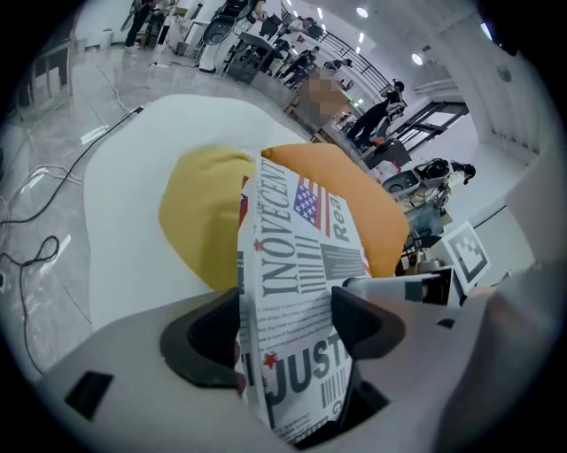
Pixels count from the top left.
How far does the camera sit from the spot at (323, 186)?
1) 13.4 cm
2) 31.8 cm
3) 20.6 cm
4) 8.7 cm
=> 2)
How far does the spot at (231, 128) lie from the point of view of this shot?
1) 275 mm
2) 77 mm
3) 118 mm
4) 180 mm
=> 1)
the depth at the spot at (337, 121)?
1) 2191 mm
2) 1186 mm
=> 1)
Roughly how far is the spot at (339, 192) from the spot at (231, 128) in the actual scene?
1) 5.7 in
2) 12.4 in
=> 2)
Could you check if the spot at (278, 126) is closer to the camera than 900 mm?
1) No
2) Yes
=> 2)
